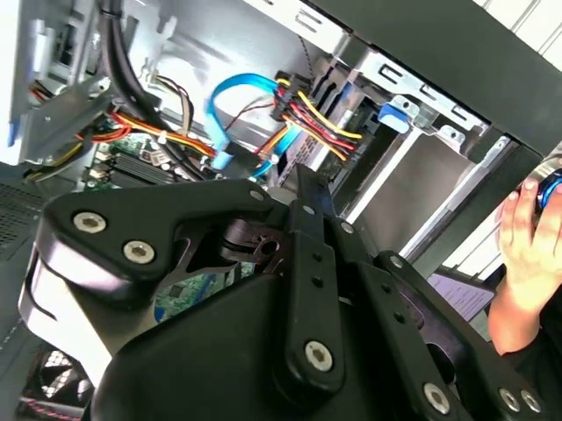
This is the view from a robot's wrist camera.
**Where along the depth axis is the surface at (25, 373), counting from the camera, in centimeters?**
32.8

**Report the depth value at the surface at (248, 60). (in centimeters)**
31.4

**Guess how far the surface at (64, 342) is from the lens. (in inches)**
2.9

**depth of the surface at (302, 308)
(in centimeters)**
7.2

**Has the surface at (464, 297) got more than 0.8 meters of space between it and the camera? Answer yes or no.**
No

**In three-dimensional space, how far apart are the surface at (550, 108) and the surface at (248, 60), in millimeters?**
233

